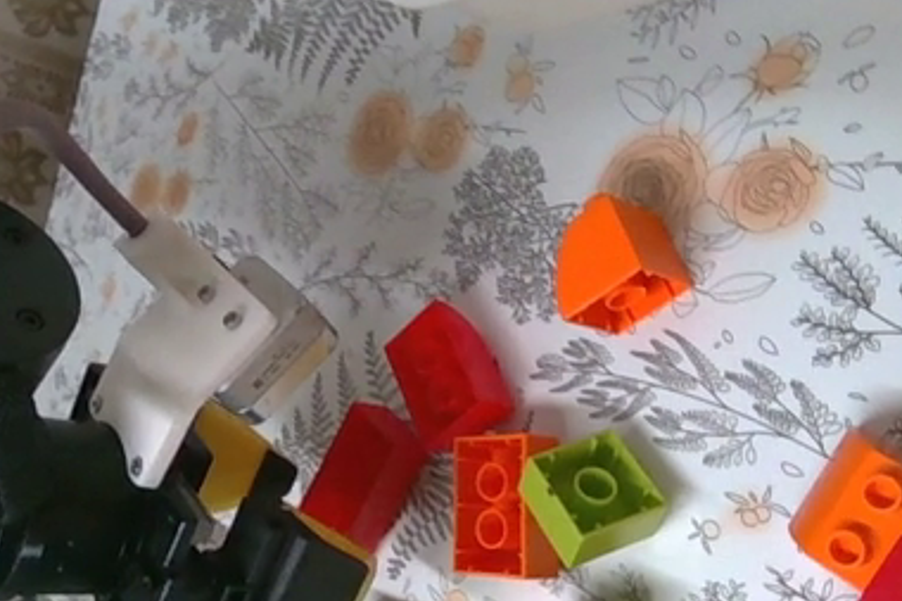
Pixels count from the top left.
Query: Is the orange lego at (623, 271) skinnier than 1.9 cm?
A: No B: Yes
Result: A: No
Query: To be centred horizontally in the shot, must the orange lego at (623, 271) move to the right or to the left?
A: right B: left
Result: B: left
